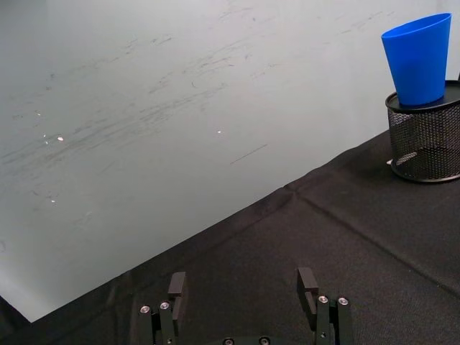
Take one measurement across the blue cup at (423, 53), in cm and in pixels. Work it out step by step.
Real size ~ 9.6 cm
Endpoints: (414, 20), (437, 102)
Size in the image = sqrt((437 - 414)**2 + (102 - 20)**2) = 85 px
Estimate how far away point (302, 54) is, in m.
0.711
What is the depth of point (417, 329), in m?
0.204
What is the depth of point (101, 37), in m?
0.555
